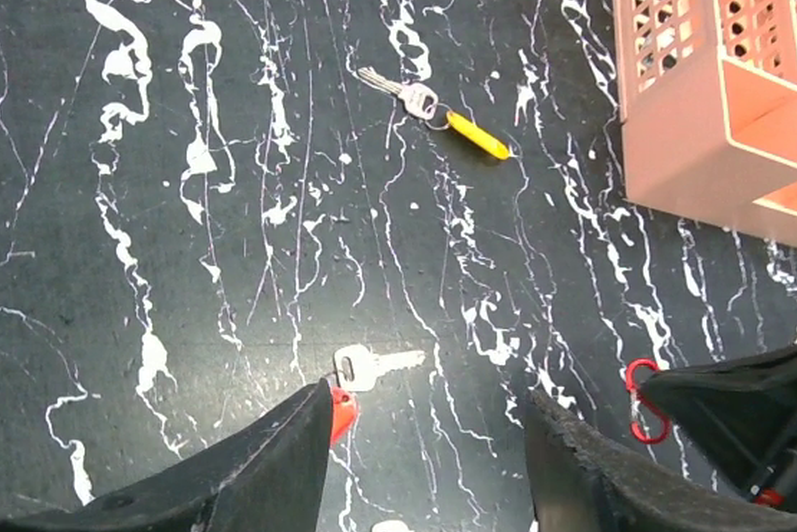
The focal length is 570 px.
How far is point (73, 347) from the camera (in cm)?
25.4
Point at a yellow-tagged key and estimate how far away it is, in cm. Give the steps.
Position in the image: (460, 122)
Edges: (447, 115), (509, 157)
Size in the image = sqrt((509 - 447)**2 + (157 - 115)**2) = 75 px
Actual size ~ 4.9 cm
Depth = focal length * actual size / size in the image = 570 * 4.9 / 75 = 37.2 cm
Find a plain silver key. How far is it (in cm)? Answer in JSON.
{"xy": [421, 101], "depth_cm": 35.8}
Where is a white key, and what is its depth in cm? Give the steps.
Position in the image: (361, 367)
Edges: (335, 368), (414, 368)
Size in the image = 414 - 335 = 79 px
Actual size ~ 4.5 cm
Depth = focal length * actual size / size in the image = 570 * 4.5 / 79 = 32.5 cm
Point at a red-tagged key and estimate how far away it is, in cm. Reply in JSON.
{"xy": [345, 401], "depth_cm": 29.6}
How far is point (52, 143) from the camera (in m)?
0.27
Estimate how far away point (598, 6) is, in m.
0.45
